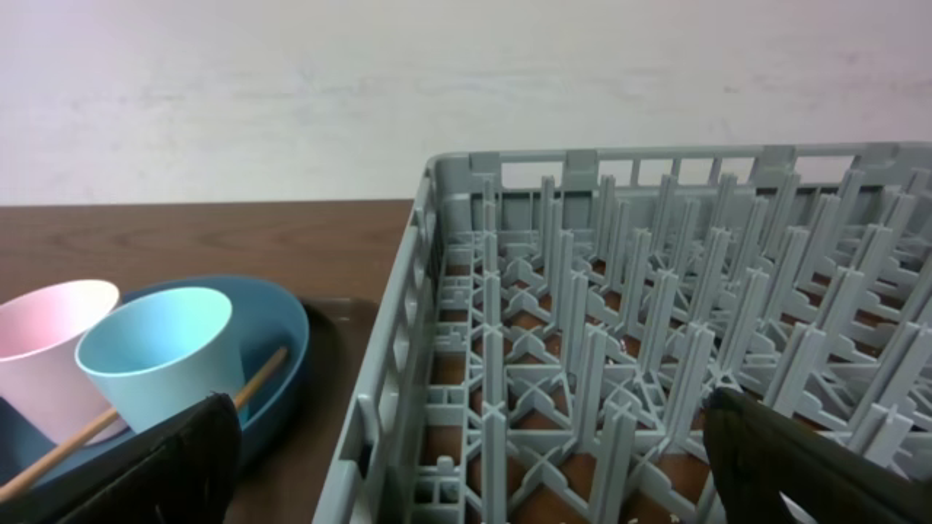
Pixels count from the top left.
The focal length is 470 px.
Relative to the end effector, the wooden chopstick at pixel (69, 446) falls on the left.
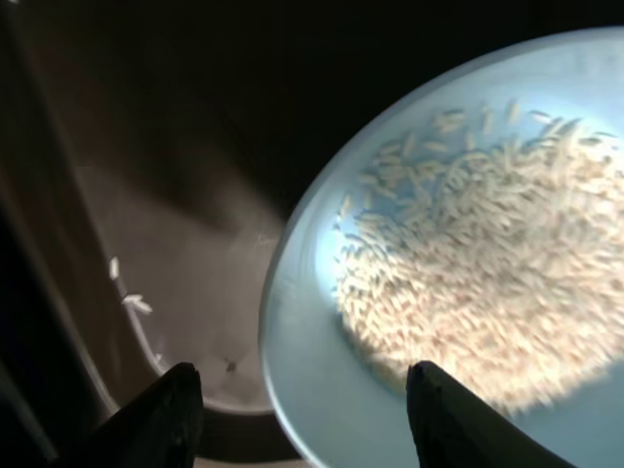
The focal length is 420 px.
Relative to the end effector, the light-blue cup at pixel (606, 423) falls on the right.
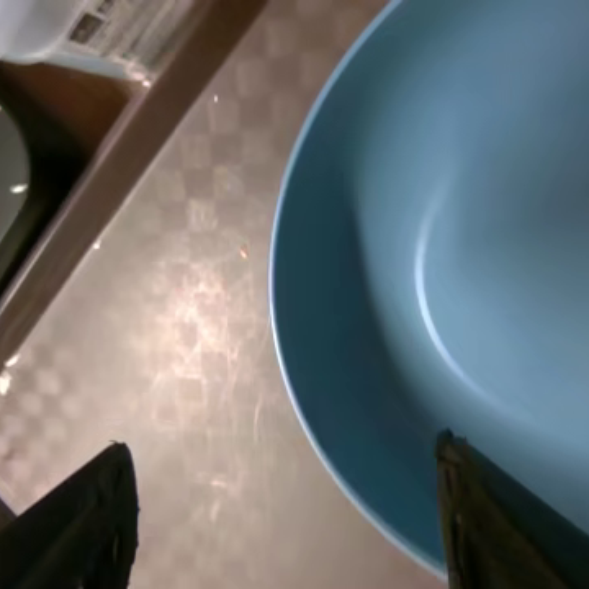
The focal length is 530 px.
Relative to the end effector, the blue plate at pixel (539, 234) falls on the right.
